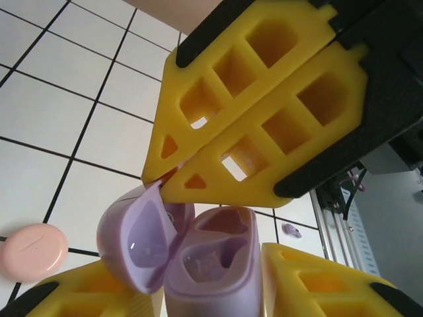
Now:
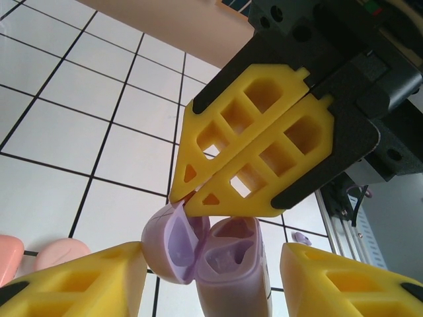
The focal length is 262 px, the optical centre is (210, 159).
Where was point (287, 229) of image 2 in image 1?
[277, 220]
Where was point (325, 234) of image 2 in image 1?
[316, 226]
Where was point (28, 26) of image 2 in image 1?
out of view
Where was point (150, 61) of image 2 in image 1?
[142, 38]
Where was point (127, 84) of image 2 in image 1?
[116, 61]
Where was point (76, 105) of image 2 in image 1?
[58, 81]
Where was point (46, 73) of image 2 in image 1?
[25, 44]
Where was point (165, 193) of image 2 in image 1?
hidden
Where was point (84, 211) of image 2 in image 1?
[61, 194]
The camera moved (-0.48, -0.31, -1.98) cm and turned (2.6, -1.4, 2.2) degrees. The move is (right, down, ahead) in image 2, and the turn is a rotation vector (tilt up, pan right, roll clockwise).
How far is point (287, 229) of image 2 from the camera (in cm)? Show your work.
In image 1: (277, 220)
Lens distortion: small
Corrected for the turn = (277, 220) rotated by (-2.6, 1.4, -2.2) degrees = (287, 230)
Shift in y = 230 − 229 = 1 px, too small to triangulate
Estimated depth ≈ 42.5 cm
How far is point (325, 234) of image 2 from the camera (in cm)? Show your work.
In image 1: (316, 226)
Lens distortion: small
Corrected for the turn = (316, 226) rotated by (-2.6, 1.4, -2.2) degrees = (328, 235)
Shift in x = 328 − 325 = 3 px, too small to triangulate
Estimated depth ≈ 46.2 cm
